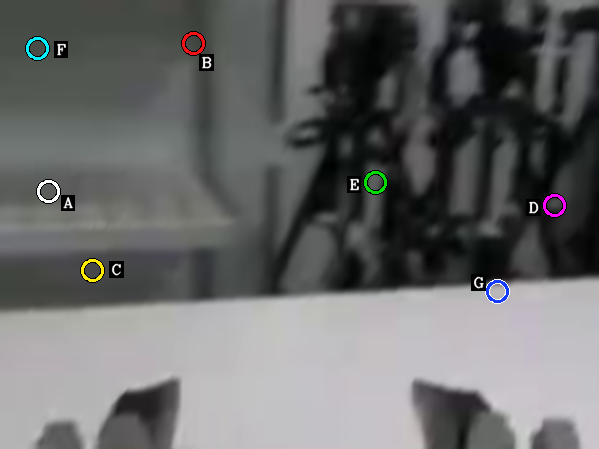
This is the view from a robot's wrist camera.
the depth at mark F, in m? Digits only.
1.28
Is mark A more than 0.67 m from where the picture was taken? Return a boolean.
true
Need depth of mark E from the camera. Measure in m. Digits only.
1.22
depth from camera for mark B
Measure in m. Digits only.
1.35
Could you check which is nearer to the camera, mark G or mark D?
mark G
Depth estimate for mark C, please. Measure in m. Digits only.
1.37
